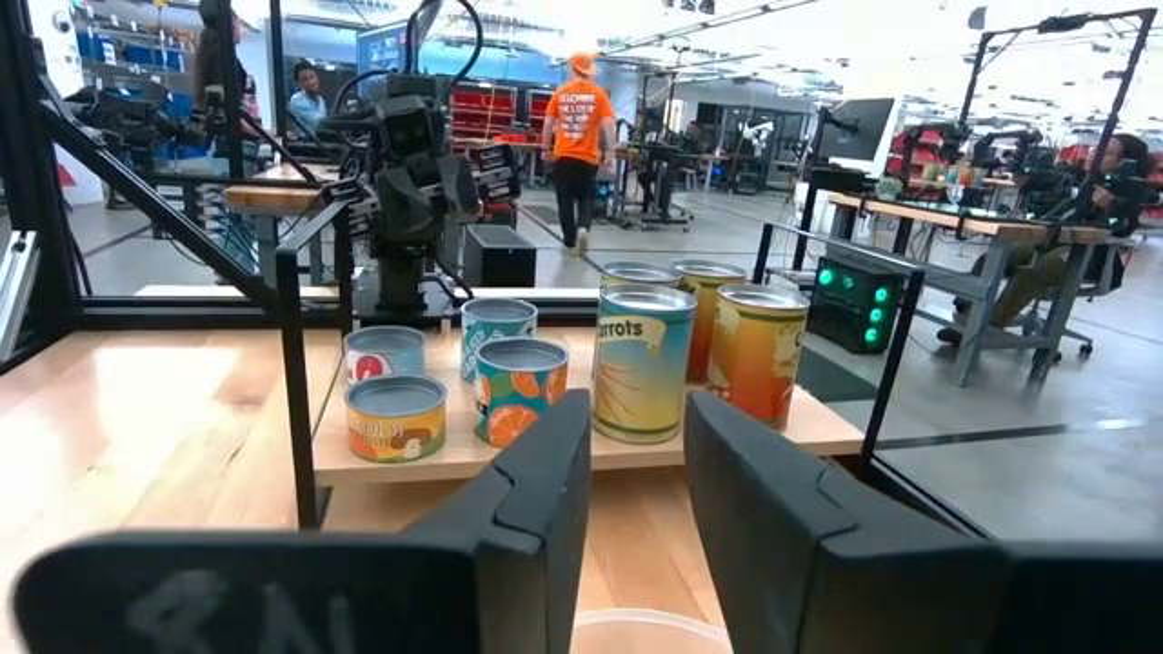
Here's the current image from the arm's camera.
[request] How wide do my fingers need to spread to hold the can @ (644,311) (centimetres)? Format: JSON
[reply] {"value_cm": 6.2}
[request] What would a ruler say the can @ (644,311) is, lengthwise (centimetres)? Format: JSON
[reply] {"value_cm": 11.1}
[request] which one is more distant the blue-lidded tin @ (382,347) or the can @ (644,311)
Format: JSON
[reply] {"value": "blue-lidded tin"}
